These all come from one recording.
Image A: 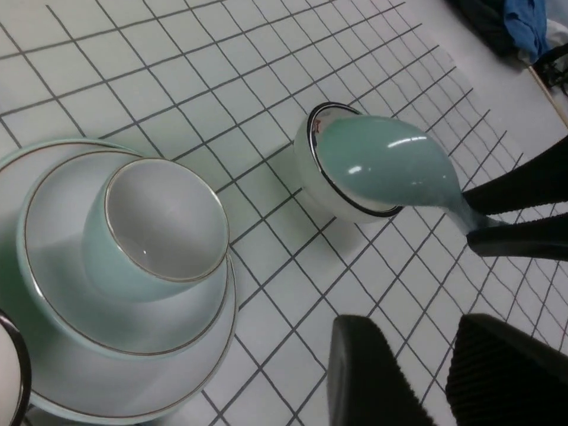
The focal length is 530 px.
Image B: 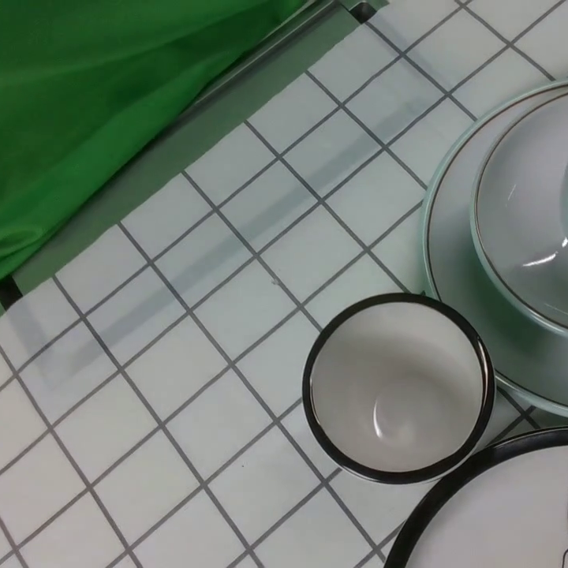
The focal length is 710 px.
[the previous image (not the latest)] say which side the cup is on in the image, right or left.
left

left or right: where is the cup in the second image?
right

